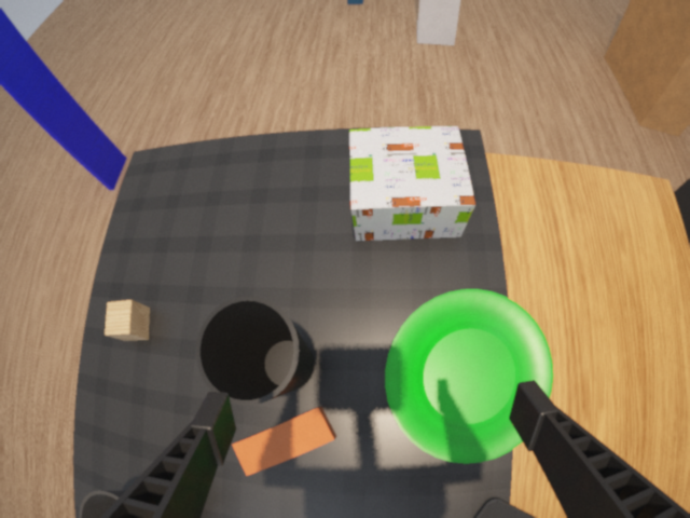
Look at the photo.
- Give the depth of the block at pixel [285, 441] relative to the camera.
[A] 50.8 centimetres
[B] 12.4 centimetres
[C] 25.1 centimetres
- C
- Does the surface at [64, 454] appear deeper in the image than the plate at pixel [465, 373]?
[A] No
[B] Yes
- B
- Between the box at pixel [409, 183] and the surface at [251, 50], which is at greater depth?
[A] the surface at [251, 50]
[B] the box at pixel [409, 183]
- A
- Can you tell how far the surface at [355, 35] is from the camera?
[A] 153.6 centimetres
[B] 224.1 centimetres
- A
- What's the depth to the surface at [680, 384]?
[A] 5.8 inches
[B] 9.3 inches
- B
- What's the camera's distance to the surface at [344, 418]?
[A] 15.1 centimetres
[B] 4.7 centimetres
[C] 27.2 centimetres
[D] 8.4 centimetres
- C
